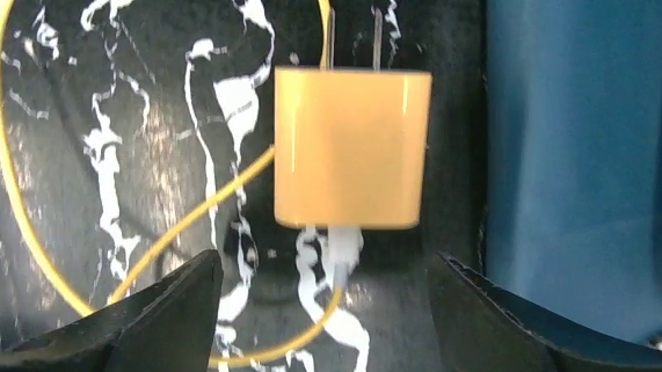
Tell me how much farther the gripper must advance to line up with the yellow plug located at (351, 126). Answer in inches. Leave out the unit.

0.4

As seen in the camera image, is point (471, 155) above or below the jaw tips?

above

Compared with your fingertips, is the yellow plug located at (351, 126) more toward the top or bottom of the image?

top

